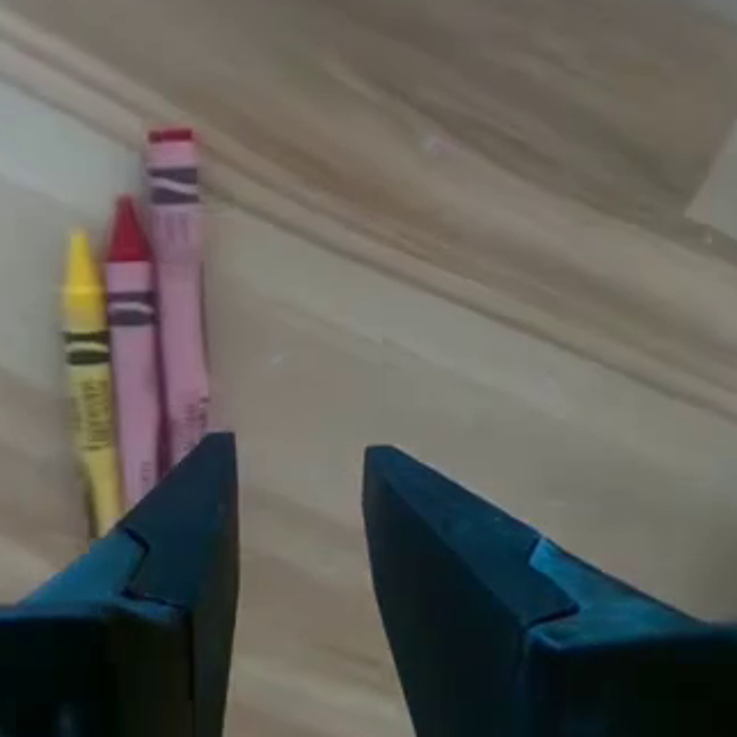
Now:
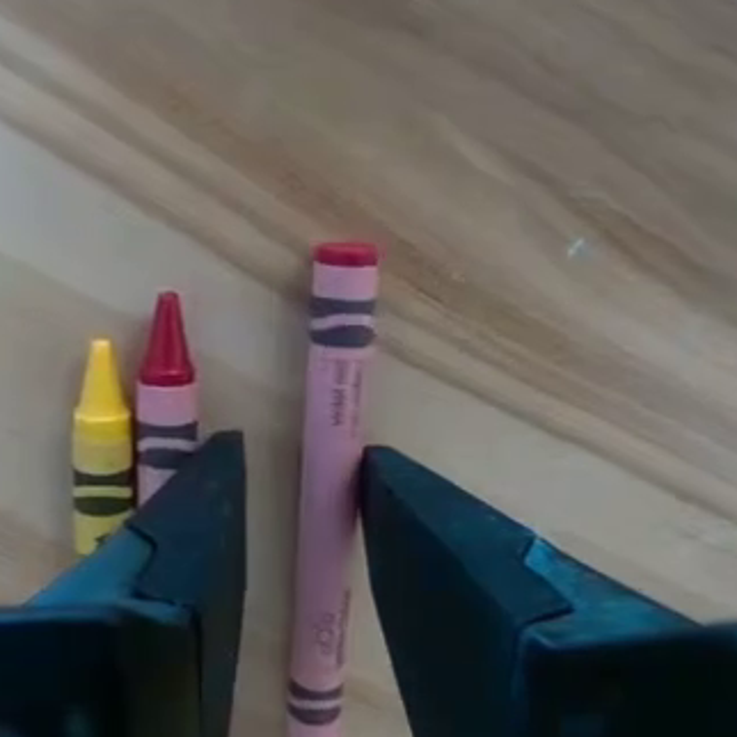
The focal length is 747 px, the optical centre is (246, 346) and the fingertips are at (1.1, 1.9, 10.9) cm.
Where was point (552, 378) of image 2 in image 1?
[421, 245]
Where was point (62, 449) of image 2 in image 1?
[52, 316]
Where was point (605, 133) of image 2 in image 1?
[443, 54]
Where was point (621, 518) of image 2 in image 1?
[492, 358]
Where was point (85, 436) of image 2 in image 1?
[69, 304]
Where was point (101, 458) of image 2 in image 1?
[82, 321]
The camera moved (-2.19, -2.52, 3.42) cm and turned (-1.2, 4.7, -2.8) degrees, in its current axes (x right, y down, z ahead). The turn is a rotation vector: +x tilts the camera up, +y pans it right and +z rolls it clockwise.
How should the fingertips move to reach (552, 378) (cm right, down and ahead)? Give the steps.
In image 1: (421, 245)
Lens distortion: small
Without the rotation = (421, 245) rotated by (1.2, -4.7, 2.8) degrees = (363, 238)
Disparity in x = 363 - 552 = -189 px
Pixels from centre = 363 - 246 = 117 px
Depth = (focal length * move right - pixels from centre * move ahead) / disparity = (747 * (-2.19) - 117 * 3.42) / (-189) = (-1635.93 - 400.14) / (-189) = -2036.07 / (-189) = 10.8 cm
Right of the camera = (x - centre x) * depth / focal length = (552 - 246) * 10.8 / 747 = 4.4 cm
Down from the camera = (y - centre y) * depth / focal length = (378 - 346) * 10.8 / 747 = 0.5 cm
From the fingertips = (right, down, depth) - fingertips = (4.4, 0.5, 10.8) - (1.1, 1.9, 10.9) = (3.3, -1.4, -0.1) cm
Would closing now pinch that exact spot? maybe
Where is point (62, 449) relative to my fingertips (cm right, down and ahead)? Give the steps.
In image 1: (52, 316)
Lens distortion: small
Without the rotation = (52, 316) rotated by (1.2, -4.7, 2.8) degrees = (-13, 288)
Disparity in y = 288 - 449 = -161 px
Pixels from centre = 288 - 346 = -58 px
Depth = (focal length * move down - pixels from centre * move ahead) / disparity = (747 * (-2.52) - (-58) * 3.42) / (-161) = (-1882.44 - (-198.36)) / (-161) = -1684.08 / (-161) = 10.5 cm
Right of the camera = (x - centre x) * depth / focal length = (62 - 246) * 10.5 / 747 = -2.6 cm
Down from the camera = (y - centre y) * depth / focal length = (449 - 346) * 10.5 / 747 = 1.4 cm
From the fingertips = (right, down, depth) - fingertips = (-2.6, 1.4, 10.5) - (1.1, 1.9, 10.9) = (-3.7, -0.5, -0.4) cm
Would closing now pinch that exact spot? maybe
